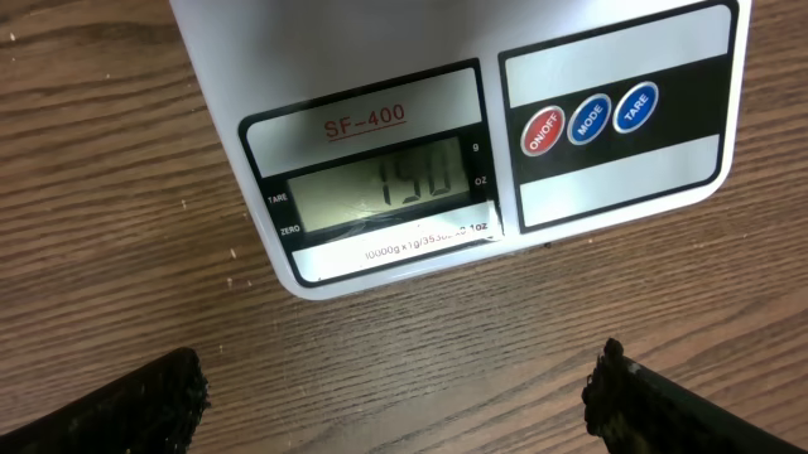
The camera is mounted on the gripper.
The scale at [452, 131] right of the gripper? yes
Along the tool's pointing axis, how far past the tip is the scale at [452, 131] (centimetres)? 4.7 cm
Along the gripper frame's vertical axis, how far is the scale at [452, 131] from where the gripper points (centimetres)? 4.5 cm up
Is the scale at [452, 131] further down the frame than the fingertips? no
